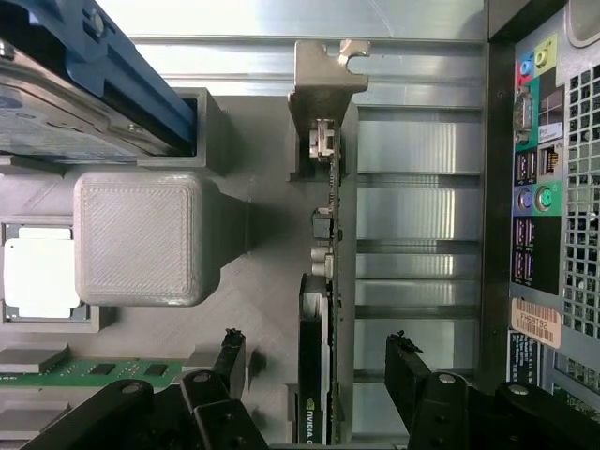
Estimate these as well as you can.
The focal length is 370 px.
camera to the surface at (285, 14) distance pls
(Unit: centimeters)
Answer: 21.9
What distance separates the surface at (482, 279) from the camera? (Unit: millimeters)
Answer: 208
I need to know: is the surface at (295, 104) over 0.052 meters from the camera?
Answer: Yes
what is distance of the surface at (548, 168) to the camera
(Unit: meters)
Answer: 0.176
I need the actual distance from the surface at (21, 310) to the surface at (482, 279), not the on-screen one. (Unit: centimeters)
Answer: 25.8
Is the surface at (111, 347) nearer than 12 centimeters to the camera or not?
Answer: No
